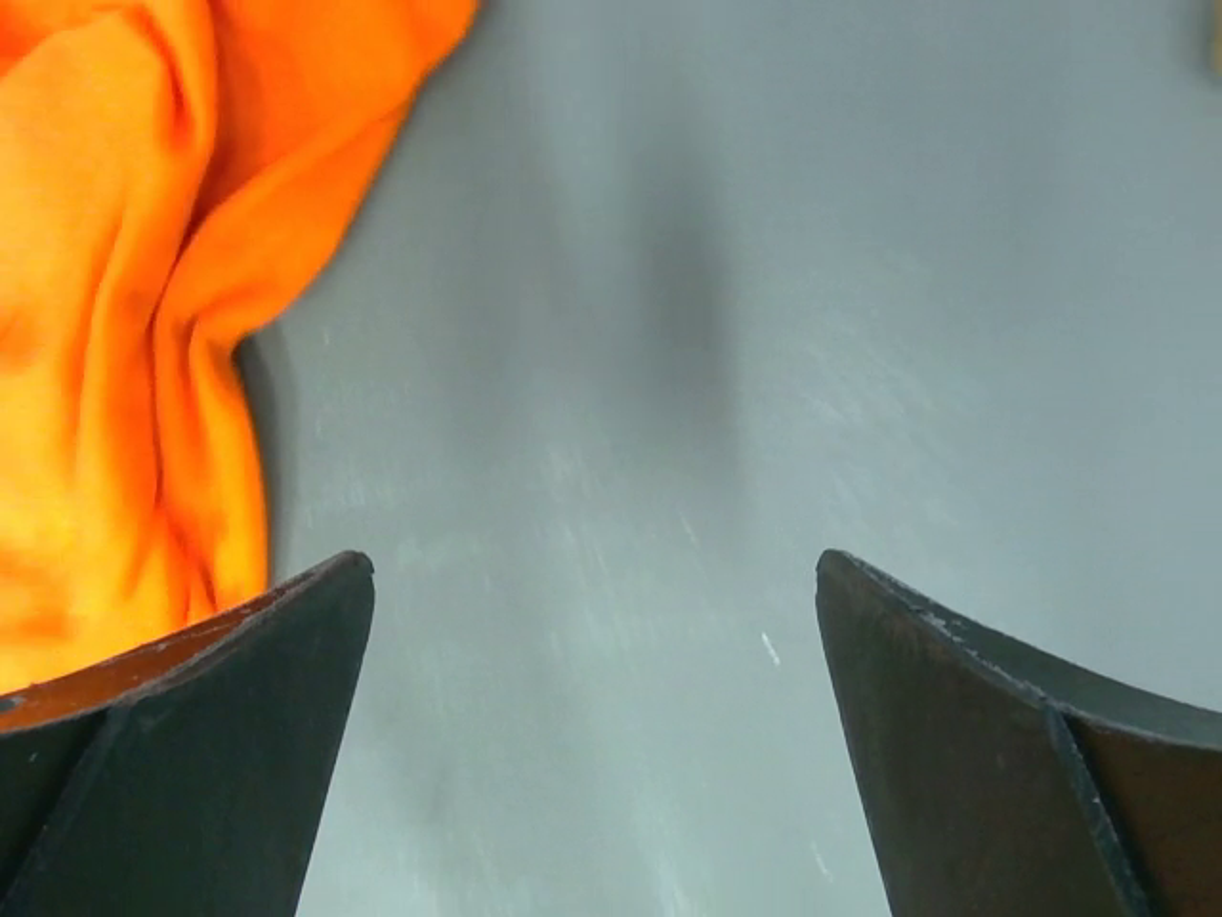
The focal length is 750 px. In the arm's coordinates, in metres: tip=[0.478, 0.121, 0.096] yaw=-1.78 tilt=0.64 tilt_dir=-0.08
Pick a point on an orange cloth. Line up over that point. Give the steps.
Orange cloth: at (193, 144)
Spot straight below the gripper: (618, 471)
Offset right in the image ≈ -0.107 m
Offset up in the image ≈ 0.088 m
Image right, in the arm's axes = (cos(yaw), sin(yaw)) = (cos(-1.78), sin(-1.78)) = (-0.208, -0.978)
Image up, in the arm's axes = (-sin(yaw), cos(yaw)) = (0.978, -0.208)
Move = offset right × image right + offset up × image up = -0.107 × (-0.208, -0.978) + 0.088 × (0.978, -0.208) = (0.108, 0.086) m
Target = tip + move = (0.478, 0.121) + (0.108, 0.086) = (0.586, 0.207) m
Length of the move = √(0.108² + 0.086²) = 0.138 m
Lined up before the move (within 0.02 m)? 0.138 ≥ 0.02, so no
